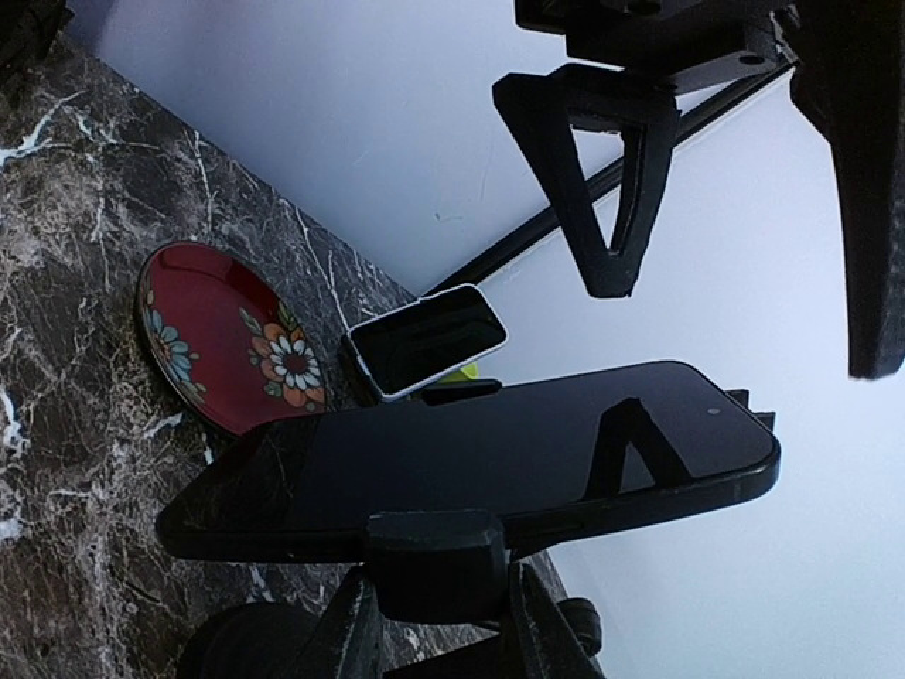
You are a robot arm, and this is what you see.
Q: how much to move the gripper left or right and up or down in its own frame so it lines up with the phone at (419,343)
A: Left by 20 millimetres, then down by 105 millimetres
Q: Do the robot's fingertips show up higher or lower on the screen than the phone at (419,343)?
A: Lower
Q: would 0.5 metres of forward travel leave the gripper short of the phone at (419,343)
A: No
